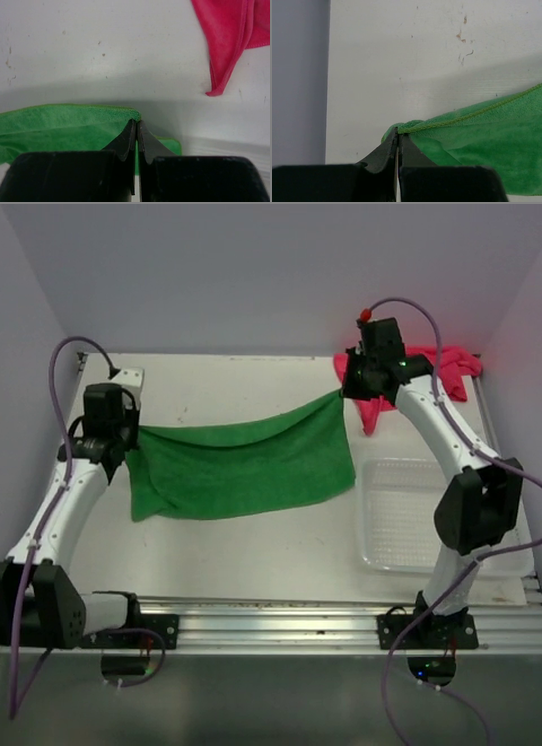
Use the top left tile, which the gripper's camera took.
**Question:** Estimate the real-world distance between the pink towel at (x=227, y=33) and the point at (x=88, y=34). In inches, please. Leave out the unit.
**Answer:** 11

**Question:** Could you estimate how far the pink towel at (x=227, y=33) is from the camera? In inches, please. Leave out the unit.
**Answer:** 11

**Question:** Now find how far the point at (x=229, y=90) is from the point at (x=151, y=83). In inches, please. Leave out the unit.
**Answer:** 6

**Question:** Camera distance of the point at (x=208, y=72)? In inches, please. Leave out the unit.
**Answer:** 12

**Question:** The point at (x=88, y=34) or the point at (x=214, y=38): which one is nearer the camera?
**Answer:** point at (x=214, y=38)

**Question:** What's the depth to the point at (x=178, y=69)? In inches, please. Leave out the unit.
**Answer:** 12

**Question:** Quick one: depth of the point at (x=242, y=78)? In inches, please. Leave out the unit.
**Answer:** 11

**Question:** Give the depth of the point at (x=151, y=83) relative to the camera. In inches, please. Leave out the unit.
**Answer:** 13

